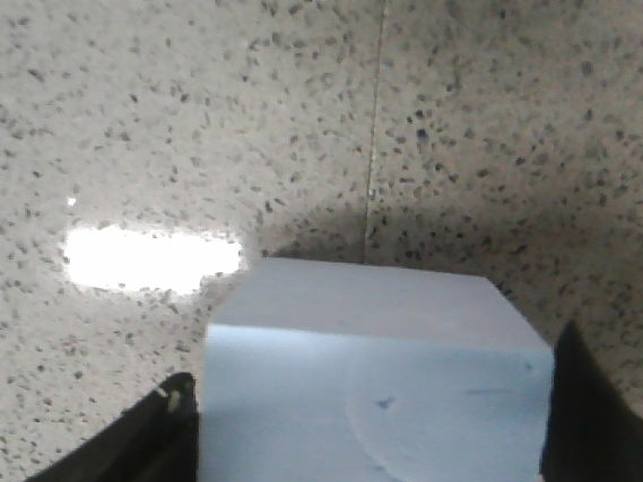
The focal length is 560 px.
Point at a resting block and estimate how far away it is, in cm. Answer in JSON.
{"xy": [375, 397], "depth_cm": 9.6}
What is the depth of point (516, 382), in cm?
9.5
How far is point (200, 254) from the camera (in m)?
0.151
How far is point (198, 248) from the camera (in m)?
0.151
